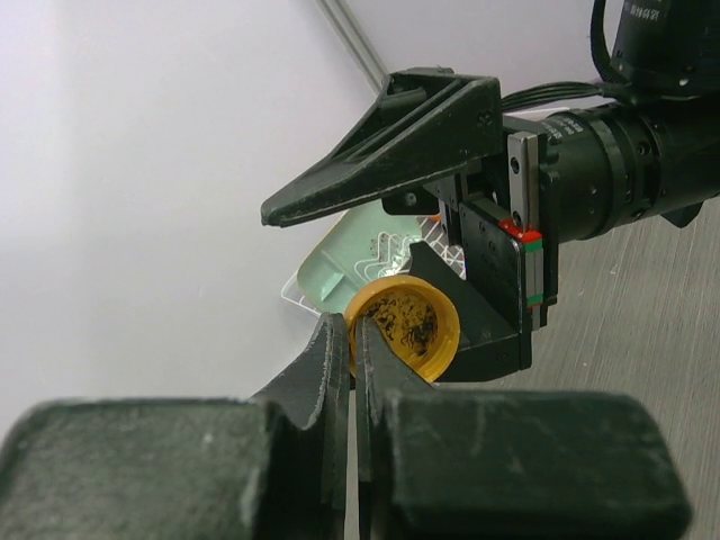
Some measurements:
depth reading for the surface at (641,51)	167 mm.
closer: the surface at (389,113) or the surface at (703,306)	The surface at (389,113).
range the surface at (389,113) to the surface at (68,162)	518 mm.
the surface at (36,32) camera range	510 mm.
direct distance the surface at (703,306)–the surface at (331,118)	615 mm.
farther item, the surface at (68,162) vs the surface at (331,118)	The surface at (331,118).
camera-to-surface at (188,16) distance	619 mm.
